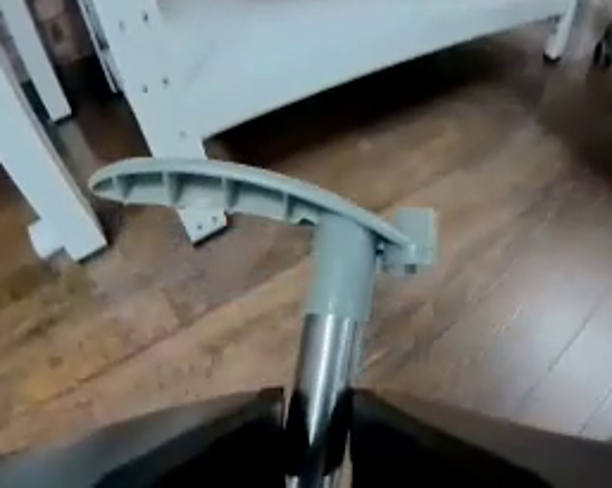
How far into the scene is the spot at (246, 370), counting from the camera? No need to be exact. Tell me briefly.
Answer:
It's roughly 0.34m from the lens.
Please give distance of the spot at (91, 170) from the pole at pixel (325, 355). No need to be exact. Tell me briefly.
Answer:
Around 0.62m.
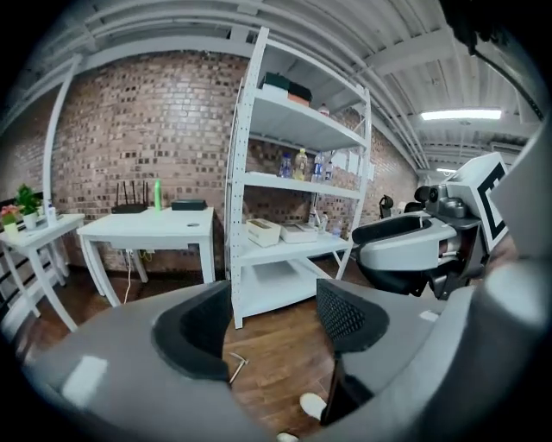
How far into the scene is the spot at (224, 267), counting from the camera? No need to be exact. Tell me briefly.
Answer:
It's roughly 1.24m from the lens.
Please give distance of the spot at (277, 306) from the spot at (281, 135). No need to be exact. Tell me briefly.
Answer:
Around 1.34m.
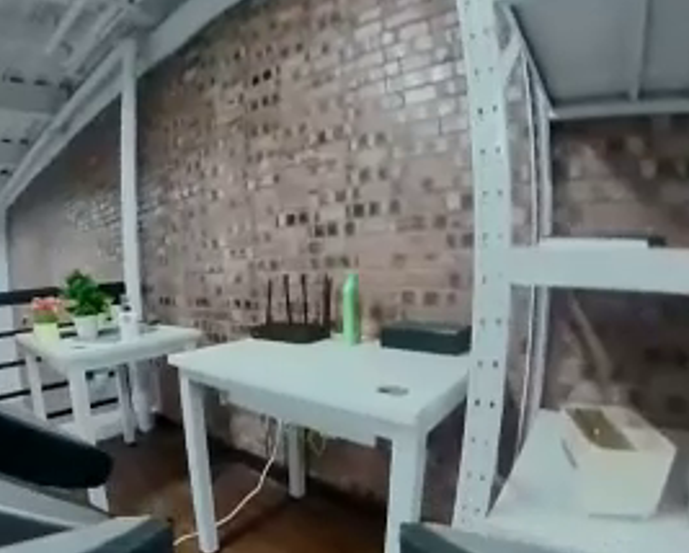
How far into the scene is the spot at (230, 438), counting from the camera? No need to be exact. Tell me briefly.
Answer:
It's roughly 1.81m from the lens.
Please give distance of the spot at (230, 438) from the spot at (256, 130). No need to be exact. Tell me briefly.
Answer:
Around 1.47m.
